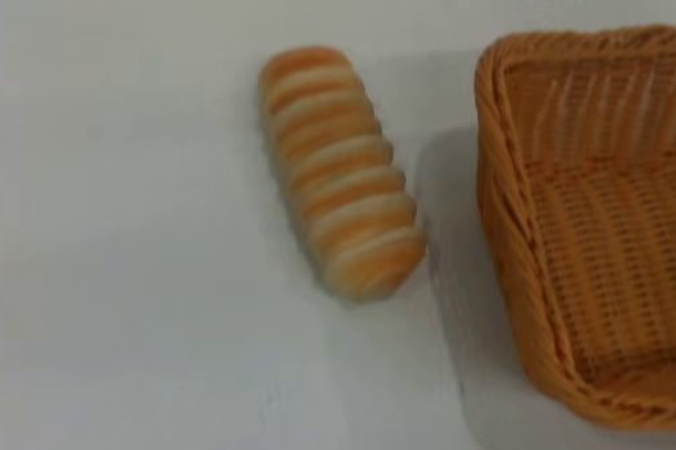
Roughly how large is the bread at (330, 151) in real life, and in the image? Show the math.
Physical size ≈ 14.7 cm
Edges: (290, 51), (388, 294)
Size in pixels = sqrt((388 - 290)^2 + (294 - 51)^2) = 262 px
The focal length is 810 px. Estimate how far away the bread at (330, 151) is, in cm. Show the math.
Depth = focal length * physical size / size in pixels = 810 * 14.7 / 262 = 45.4 cm
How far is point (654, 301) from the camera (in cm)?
45.9
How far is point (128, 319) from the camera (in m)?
0.419
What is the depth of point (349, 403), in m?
0.421
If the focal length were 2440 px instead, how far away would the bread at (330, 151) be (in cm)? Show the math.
Depth = focal length * physical size / size in pixels = 2440 * 14.7 / 262 = 136.9 cm
